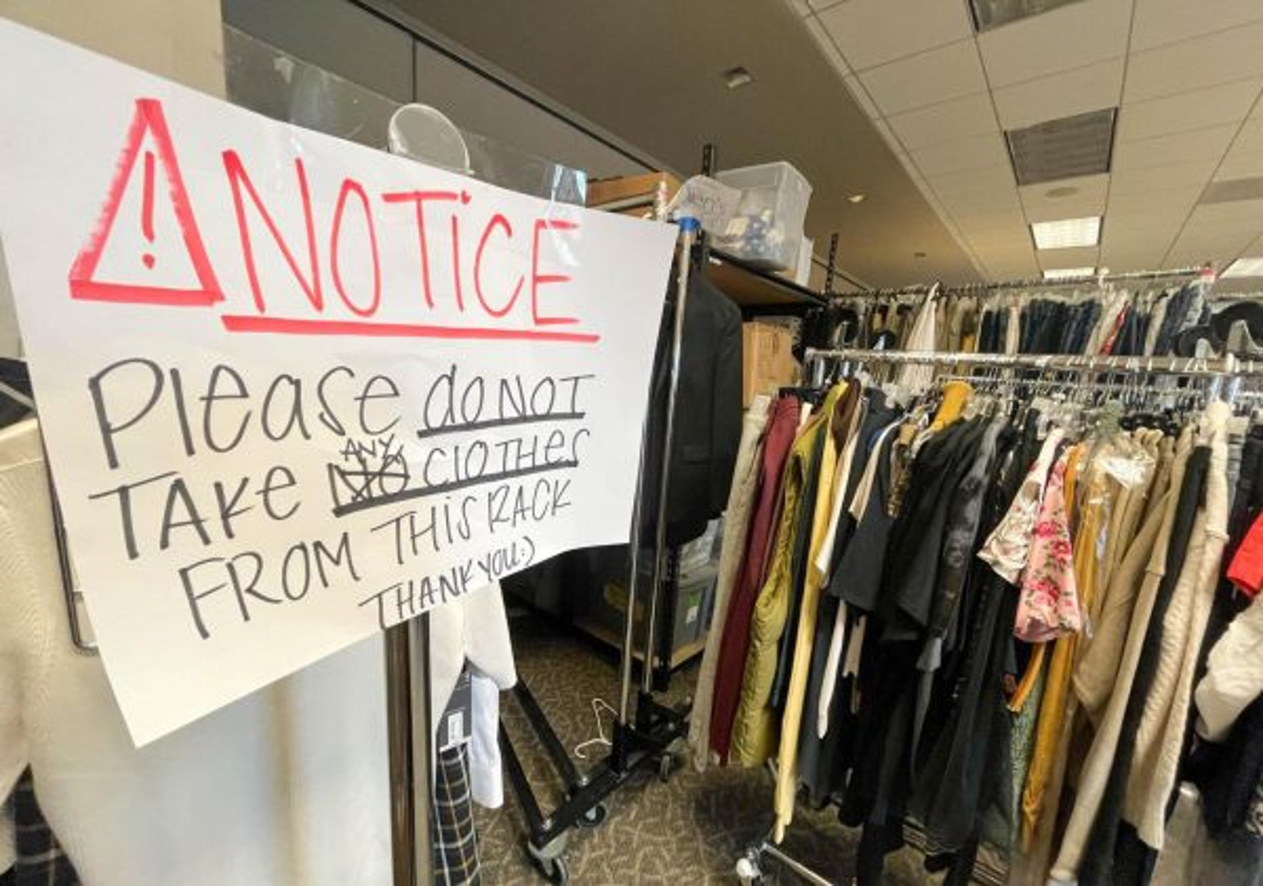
**What's the range from the camera to the vertical rack pole at pixel [687, 264], in meters? Answer in JSON.**
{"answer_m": 1.42}

**Check the length of the vertical rack pole at pixel [687, 264]. (Unit: meters) Answer in JSON.**
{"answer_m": 1.41}

**What's the camera depth reading for the plastic storage bin at pixel [767, 215], in meters? Answer in JSON.**
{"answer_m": 1.79}

**Report the depth value at the cardboard box at pixel [630, 192]. (Unit: meters) Answer in JSON.**
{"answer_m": 1.76}

